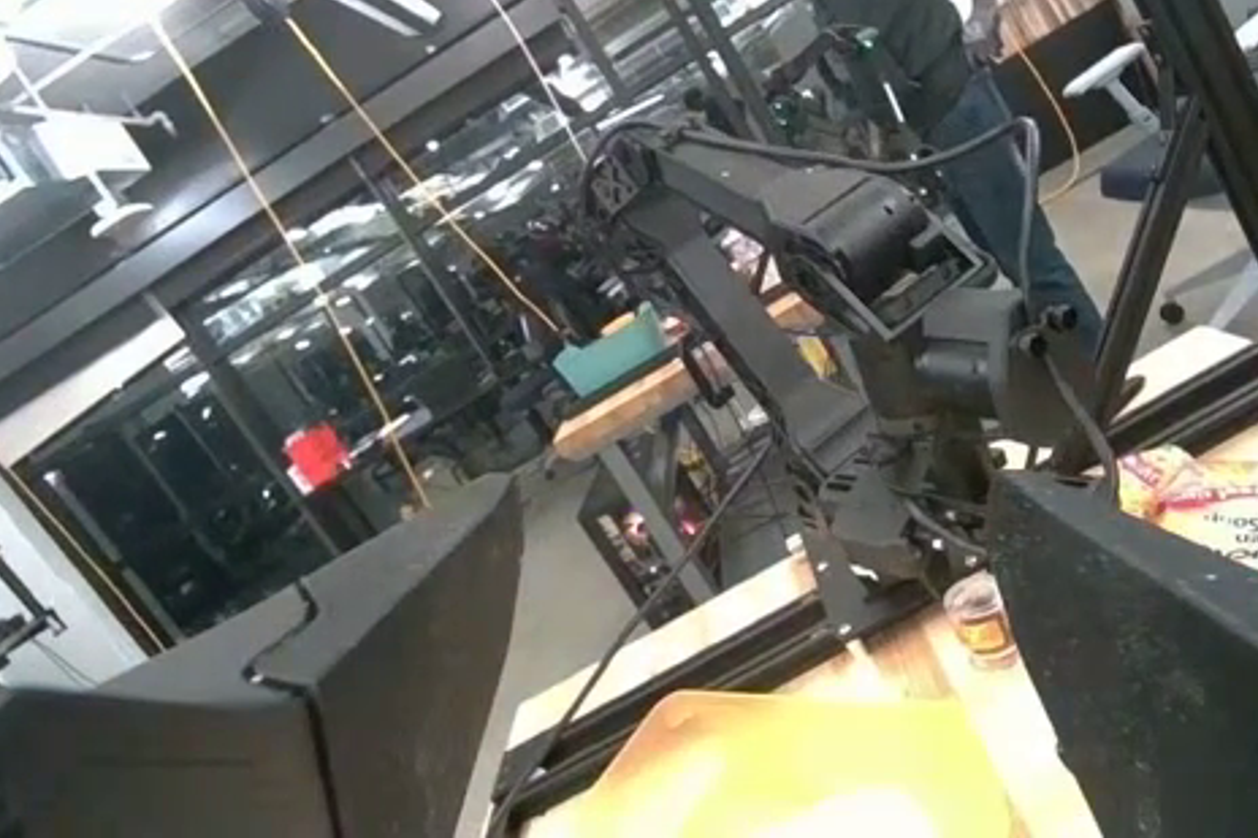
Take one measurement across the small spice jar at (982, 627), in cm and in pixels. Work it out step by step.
Real size ≈ 6.1 cm
Edges: (963, 578), (998, 666)
Size in the image = sqrt((998 - 963)^2 + (666 - 578)^2) = 95 px
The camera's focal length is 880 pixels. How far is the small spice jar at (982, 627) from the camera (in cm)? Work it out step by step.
Distance = focal length * real size / size in the image = 880 * 6.1 / 95 = 56.5 cm
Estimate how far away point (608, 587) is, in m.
3.171
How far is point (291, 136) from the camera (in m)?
4.234
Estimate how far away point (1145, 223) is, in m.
0.614
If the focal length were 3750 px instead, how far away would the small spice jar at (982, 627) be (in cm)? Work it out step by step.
Distance = focal length * real size / size in the image = 3750 * 6.1 / 95 = 240.8 cm
